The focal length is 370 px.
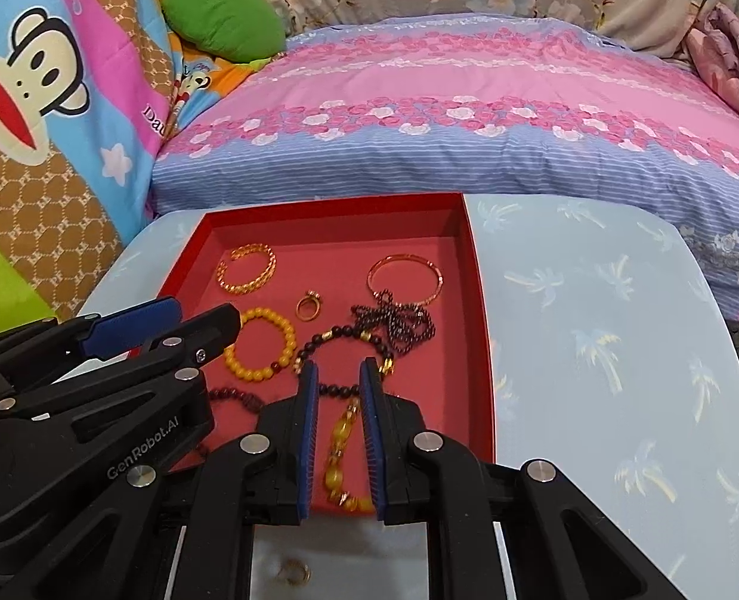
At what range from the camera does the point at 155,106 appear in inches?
18.52

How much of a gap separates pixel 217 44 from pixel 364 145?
589 mm

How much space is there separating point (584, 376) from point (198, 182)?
0.494 m

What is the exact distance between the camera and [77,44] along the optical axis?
0.949ft

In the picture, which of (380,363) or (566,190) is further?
(566,190)

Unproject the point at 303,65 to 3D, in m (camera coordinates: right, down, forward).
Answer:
(-0.134, -0.513, 0.682)

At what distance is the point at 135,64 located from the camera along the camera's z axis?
0.415 metres

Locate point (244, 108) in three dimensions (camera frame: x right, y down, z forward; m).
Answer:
(-0.209, -0.328, 0.545)

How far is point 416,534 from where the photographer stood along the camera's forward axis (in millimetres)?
177

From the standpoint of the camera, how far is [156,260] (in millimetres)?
372

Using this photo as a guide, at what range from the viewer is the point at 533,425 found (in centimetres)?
20.7

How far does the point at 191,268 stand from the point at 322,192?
20.0 centimetres

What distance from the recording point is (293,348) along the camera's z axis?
26.6 cm

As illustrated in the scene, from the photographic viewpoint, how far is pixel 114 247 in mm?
393

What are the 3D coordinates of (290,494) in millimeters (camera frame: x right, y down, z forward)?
(-15, 40, 67)

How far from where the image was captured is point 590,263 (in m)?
0.281

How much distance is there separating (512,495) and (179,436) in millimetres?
81

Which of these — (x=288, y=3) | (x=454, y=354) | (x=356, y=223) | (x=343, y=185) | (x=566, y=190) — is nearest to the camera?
(x=454, y=354)

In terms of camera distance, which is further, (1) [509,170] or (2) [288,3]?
(2) [288,3]

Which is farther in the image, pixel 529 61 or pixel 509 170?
pixel 529 61

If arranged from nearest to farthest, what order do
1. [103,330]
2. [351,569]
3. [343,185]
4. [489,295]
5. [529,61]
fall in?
[103,330], [351,569], [489,295], [343,185], [529,61]

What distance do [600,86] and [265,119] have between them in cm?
58.6

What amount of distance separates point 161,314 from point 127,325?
21mm
